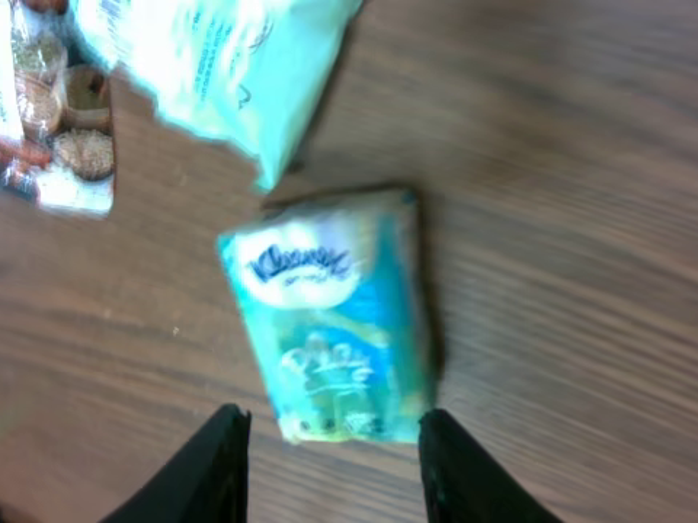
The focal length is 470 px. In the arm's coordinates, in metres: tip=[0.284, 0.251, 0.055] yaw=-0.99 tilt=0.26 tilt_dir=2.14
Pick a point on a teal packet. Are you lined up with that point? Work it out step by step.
Teal packet: at (317, 262)
Going straight down, the gripper lands at: (383, 335)
Offset right in the image ≈ -0.018 m
Offset up in the image ≈ 0.019 m
Image right, in the arm's axes = (cos(yaw), sin(yaw)) = (cos(-0.99), sin(-0.99)) = (0.549, -0.836)
Image up, in the arm's axes = (-sin(yaw), cos(yaw)) = (0.836, 0.549)
Move = offset right × image right + offset up × image up = -0.018 × (0.549, -0.836) + 0.019 × (0.836, 0.549) = (0.006, 0.025) m
Target = tip + move = (0.284, 0.251) + (0.006, 0.025) = (0.290, 0.276) m
Distance to move = √(0.006² + 0.025²) = 0.026 m
Lined up (within 0.02 m)? 0.026 ≥ 0.02, so no
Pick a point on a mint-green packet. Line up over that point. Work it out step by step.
Mint-green packet: at (230, 58)
Going straight down, the gripper lands at: (383, 335)
Offset right in the image ≈ -0.041 m
Offset up in the image ≈ 0.069 m
Image right, in the arm's axes = (cos(yaw), sin(yaw)) = (cos(-0.99), sin(-0.99)) = (0.549, -0.836)
Image up, in the arm's axes = (-sin(yaw), cos(yaw)) = (0.836, 0.549)
Move = offset right × image right + offset up × image up = -0.041 × (0.549, -0.836) + 0.069 × (0.836, 0.549) = (0.035, 0.072) m
Target = tip + move = (0.284, 0.251) + (0.035, 0.072) = (0.319, 0.323) m
Distance to move = √(0.035² + 0.072²) = 0.080 m
Lined up already (within 0.02 m)? 0.080 ≥ 0.02, so no
